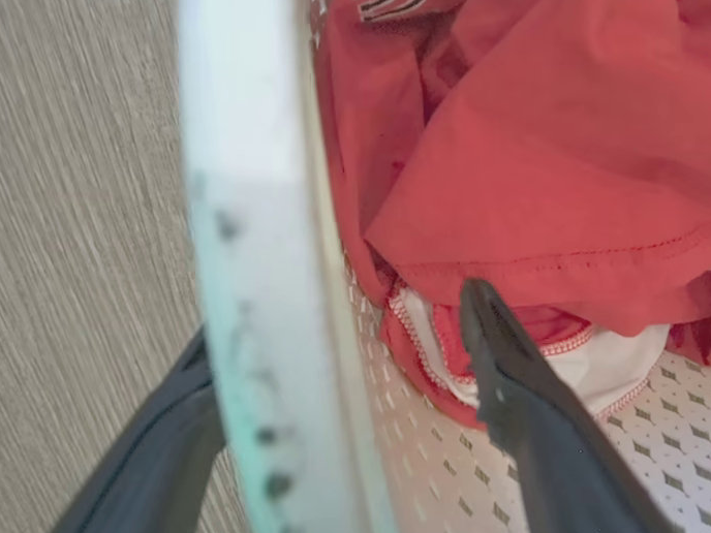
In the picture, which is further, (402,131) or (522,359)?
(402,131)

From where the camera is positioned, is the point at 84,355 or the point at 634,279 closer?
the point at 634,279

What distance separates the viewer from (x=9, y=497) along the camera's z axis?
0.759 ft

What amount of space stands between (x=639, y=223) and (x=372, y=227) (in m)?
0.079

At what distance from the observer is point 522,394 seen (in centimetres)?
7.9

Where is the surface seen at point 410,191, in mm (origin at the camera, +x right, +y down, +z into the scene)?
(16, -22, 143)

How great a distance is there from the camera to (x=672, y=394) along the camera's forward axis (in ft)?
0.615

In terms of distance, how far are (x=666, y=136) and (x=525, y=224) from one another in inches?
1.68

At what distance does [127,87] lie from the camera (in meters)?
0.191

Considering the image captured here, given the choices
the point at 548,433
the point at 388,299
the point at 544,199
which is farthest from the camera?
the point at 388,299

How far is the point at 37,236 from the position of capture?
0.200 meters

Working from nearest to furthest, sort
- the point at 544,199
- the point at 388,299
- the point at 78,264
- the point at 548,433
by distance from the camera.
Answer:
1. the point at 548,433
2. the point at 544,199
3. the point at 388,299
4. the point at 78,264

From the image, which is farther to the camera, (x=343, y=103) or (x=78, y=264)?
(x=78, y=264)

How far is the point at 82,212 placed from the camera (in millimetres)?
201

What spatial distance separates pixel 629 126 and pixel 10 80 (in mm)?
208

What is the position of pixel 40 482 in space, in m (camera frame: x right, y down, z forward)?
(-0.138, 0.095, 0.231)

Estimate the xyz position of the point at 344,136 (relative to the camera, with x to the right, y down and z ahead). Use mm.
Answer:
(-3, -39, 150)

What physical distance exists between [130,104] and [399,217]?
0.390 ft

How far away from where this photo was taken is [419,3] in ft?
0.477

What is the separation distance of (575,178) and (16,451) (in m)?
0.248

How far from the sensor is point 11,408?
0.218 meters

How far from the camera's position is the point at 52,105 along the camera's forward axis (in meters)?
0.188

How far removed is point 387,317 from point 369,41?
0.303 ft
